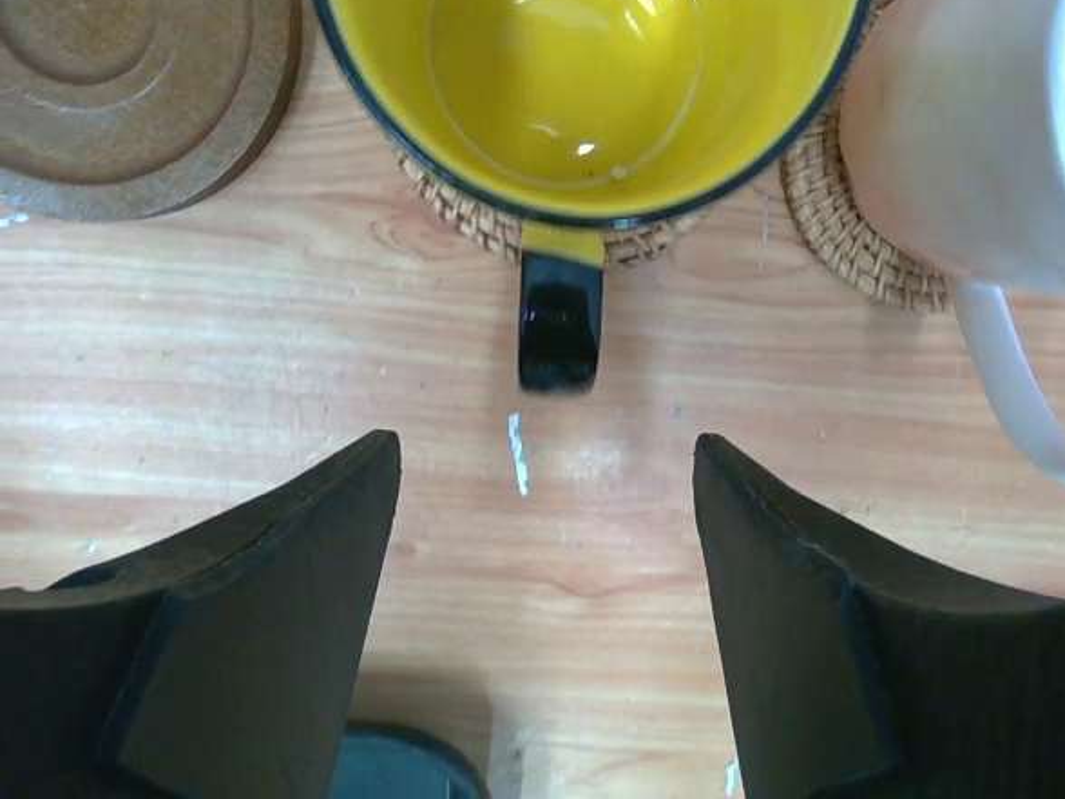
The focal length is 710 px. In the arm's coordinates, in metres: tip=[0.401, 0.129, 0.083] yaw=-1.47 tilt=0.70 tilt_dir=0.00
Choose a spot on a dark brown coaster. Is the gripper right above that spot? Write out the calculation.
Dark brown coaster: pixel (151, 51)
Going straight down, the gripper lands at: (534, 388)
Gap right in the picture ≈ -0.098 m
Gap up in the picture ≈ 0.091 m
Picture right, in the arm's axes = (cos(yaw), sin(yaw)) = (cos(-1.47), sin(-1.47)) = (0.101, -0.995)
Picture up, in the arm's axes = (-sin(yaw), cos(yaw)) = (0.995, 0.101)
Move = gap right × picture right + gap up × picture up = -0.098 × (0.101, -0.995) + 0.091 × (0.995, 0.101) = (0.081, 0.107) m
Goal = tip + move = (0.401, 0.129) + (0.081, 0.107) = (0.482, 0.236) m
Length of the move = √(0.081² + 0.107²) = 0.134 m
Lined up (within 0.02 m)? 0.134 ≥ 0.02, so no
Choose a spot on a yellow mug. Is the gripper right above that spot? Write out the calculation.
Yellow mug: pixel (589, 78)
Going straight down, the gripper lands at: (534, 388)
Gap right in the picture ≈ 0.015 m
Gap up in the picture ≈ 0.087 m
Picture right, in the arm's axes = (cos(yaw), sin(yaw)) = (cos(-1.47), sin(-1.47)) = (0.101, -0.995)
Picture up, in the arm's axes = (-sin(yaw), cos(yaw)) = (0.995, 0.101)
Move = gap right × picture right + gap up × picture up = 0.015 × (0.101, -0.995) + 0.087 × (0.995, 0.101) = (0.088, -0.006) m
Goal = tip + move = (0.401, 0.129) + (0.088, -0.006) = (0.489, 0.123) m
Length of the move = √(0.088² + (-0.006)²) = 0.088 m
Lined up (within 0.02 m)? 0.088 ≥ 0.02, so no
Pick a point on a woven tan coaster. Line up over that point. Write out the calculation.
Woven tan coaster: pixel (815, 182)
Going straight down, the gripper lands at: (534, 388)
Gap right in the picture ≈ 0.081 m
Gap up in the picture ≈ 0.061 m
Picture right, in the arm's axes = (cos(yaw), sin(yaw)) = (cos(-1.47), sin(-1.47)) = (0.101, -0.995)
Picture up, in the arm's axes = (-sin(yaw), cos(yaw)) = (0.995, 0.101)
Move = gap right × picture right + gap up × picture up = 0.081 × (0.101, -0.995) + 0.061 × (0.995, 0.101) = (0.069, -0.074) m
Goal = tip + move = (0.401, 0.129) + (0.069, -0.074) = (0.470, 0.055) m
Length of the move = √(0.069² + (-0.074)²) = 0.101 m
Lined up already (within 0.02 m)? 0.101 ≥ 0.02, so no
